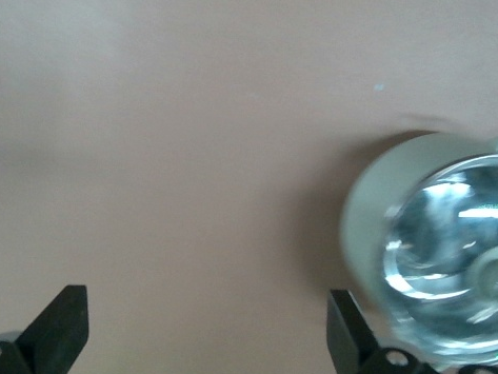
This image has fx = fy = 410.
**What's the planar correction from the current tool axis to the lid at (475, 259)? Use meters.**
0.286 meters right / 0.082 meters down

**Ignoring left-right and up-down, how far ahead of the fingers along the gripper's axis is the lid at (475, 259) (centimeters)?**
29.3 centimeters

